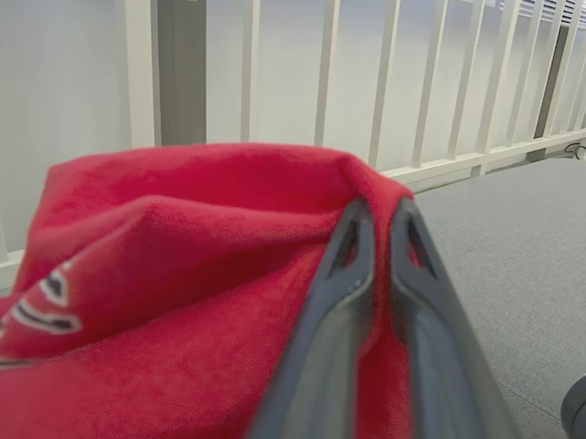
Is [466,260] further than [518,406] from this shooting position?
Yes

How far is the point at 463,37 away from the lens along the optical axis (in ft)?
4.25

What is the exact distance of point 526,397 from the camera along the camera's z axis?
40.1 cm

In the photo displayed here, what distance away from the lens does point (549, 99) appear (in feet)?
5.87

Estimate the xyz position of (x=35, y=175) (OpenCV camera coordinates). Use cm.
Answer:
(-47.0, -8.3, 89.1)

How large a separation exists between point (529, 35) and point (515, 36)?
7.2 cm

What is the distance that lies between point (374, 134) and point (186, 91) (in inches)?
17.87

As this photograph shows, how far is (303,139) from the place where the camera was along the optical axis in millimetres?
1178

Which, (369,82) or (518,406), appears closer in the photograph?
(518,406)

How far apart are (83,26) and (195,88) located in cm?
21.9

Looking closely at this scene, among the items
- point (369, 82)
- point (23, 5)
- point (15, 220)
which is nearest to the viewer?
point (23, 5)

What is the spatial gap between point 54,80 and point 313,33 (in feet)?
1.83

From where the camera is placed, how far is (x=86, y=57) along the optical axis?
34.17 inches

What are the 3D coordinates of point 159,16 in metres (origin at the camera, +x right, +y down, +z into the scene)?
(-0.256, -0.393, 0.882)

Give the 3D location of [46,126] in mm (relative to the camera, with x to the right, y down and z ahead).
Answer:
(-445, -172, 873)

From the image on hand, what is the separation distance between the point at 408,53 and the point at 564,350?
3.184 feet

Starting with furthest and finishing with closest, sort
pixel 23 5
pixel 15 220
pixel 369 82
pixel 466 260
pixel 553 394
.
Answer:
pixel 369 82
pixel 15 220
pixel 23 5
pixel 466 260
pixel 553 394

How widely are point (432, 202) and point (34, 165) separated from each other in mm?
725

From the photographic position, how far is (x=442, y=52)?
4.101 ft

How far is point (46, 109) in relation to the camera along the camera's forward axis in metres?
0.86

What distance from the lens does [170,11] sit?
865 millimetres

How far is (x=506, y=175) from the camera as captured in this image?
0.88 m

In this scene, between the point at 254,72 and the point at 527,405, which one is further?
the point at 254,72
